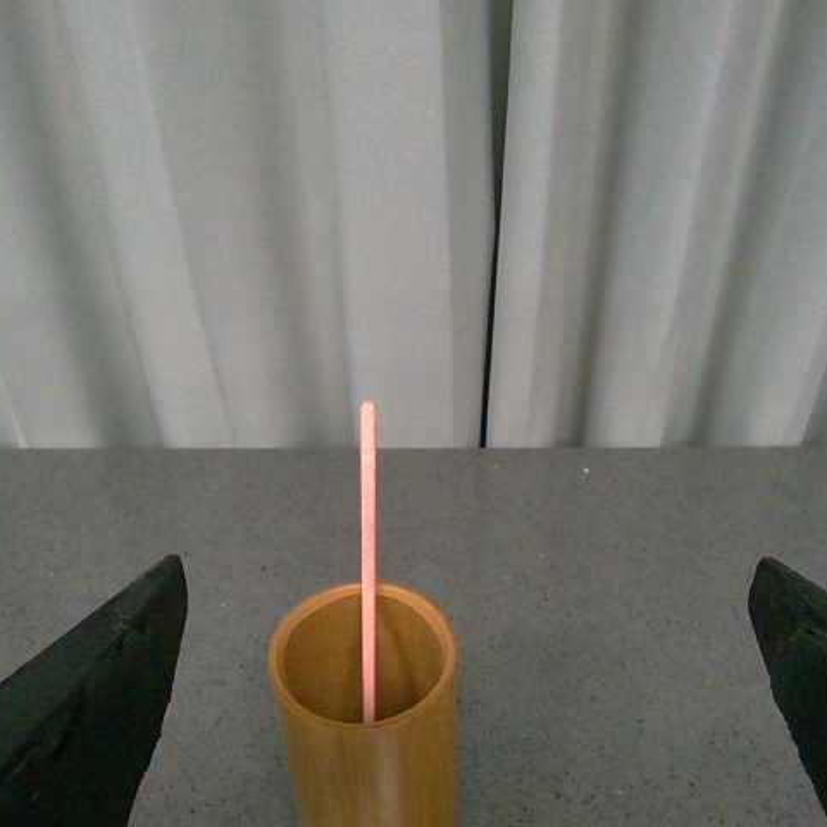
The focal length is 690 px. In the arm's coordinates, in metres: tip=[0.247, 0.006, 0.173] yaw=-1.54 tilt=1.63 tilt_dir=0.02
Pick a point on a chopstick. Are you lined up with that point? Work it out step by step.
Chopstick: pixel (367, 534)
Spot straight below the gripper: below the image
Gap right in the image ≈ -0.026 m
Gap up in the image ≈ 0.177 m
Image right, in the arm's axes = (cos(yaw), sin(yaw)) = (cos(-1.54), sin(-1.54)) = (0.031, -1.000)
Image up, in the arm's axes = (-sin(yaw), cos(yaw)) = (1.000, 0.031)
Move = gap right × image right + gap up × image up = -0.026 × (0.031, -1.000) + 0.177 × (1.000, 0.031) = (0.176, 0.031) m
Target = tip + move = (0.247, 0.006) + (0.176, 0.031) = (0.423, 0.037) m
Length of the move = √(0.176² + 0.031²) = 0.179 m
Lined up (within 0.02 m)? 0.179 ≥ 0.02, so no
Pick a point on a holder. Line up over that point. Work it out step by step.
Holder: pixel (364, 739)
Spot straight below the gripper: below the image
Gap right in the image ≈ -0.026 m
Gap up in the image ≈ 0.096 m
Image right, in the arm's axes = (cos(yaw), sin(yaw)) = (cos(-1.54), sin(-1.54)) = (0.031, -1.000)
Image up, in the arm's axes = (-sin(yaw), cos(yaw)) = (1.000, 0.031)
Move = gap right × image right + gap up × image up = -0.026 × (0.031, -1.000) + 0.096 × (1.000, 0.031) = (0.095, 0.029) m
Target = tip + move = (0.247, 0.006) + (0.095, 0.029) = (0.342, 0.035) m
Length of the move = √(0.095² + 0.029²) = 0.099 m
Lined up to begin with (within 0.02 m)? 0.099 ≥ 0.02, so no
